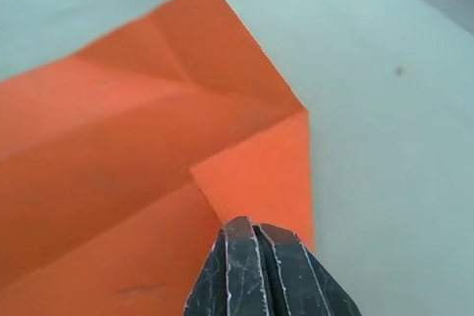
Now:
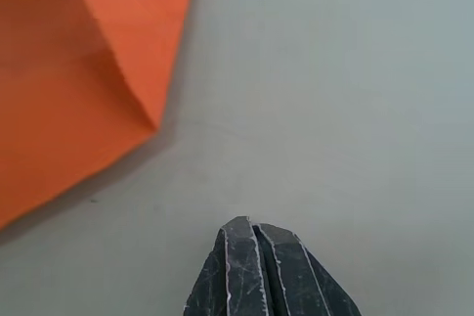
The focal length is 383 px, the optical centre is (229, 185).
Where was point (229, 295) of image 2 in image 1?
on the gripper
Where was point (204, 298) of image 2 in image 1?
on the gripper
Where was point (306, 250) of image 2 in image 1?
on the gripper
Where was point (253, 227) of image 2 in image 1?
on the gripper
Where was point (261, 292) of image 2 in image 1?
on the gripper
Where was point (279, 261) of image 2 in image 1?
on the gripper
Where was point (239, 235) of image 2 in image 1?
on the gripper
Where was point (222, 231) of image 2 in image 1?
on the gripper
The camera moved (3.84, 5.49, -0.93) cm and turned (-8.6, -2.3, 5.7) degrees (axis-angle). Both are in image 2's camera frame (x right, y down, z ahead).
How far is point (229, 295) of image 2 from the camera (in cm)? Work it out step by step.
In image 1: it moves with the camera, so can't triangulate
Depth by eye ≈ 6.5 cm
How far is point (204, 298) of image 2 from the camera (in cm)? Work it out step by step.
In image 1: it moves with the camera, so can't triangulate
Depth by eye ≈ 6.7 cm
